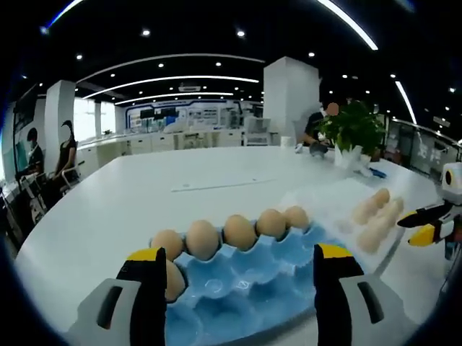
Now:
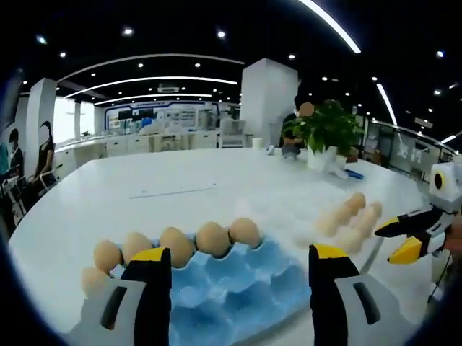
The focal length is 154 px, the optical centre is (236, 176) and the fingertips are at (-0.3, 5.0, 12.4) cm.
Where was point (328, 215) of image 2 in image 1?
[357, 207]
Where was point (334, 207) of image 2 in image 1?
[362, 200]
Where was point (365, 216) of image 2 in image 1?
[390, 209]
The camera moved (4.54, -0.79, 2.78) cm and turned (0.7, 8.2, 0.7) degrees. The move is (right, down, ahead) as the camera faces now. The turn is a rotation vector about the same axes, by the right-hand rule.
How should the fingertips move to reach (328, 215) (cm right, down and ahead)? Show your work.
Same point in image 1: (357, 207)
Lens distortion: too large to triangulate
Estimated depth ~ 21.3 cm
Right of the camera ~ 15.0 cm
Down from the camera ~ 6.3 cm
Offset = (right, down, depth) - fingertips = (15.0, 6.3, 21.3) - (-0.3, 5.0, 12.4) = (15.3, 1.3, 8.9) cm
Between the fingers? no
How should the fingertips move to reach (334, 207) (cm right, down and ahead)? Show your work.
Same point in image 1: (362, 200)
Lens distortion: too large to triangulate
Estimated depth ~ 27.3 cm
Right of the camera ~ 20.9 cm
Down from the camera ~ 6.5 cm
Offset = (right, down, depth) - fingertips = (20.9, 6.5, 27.3) - (-0.3, 5.0, 12.4) = (21.2, 1.5, 14.9) cm
Between the fingers? no
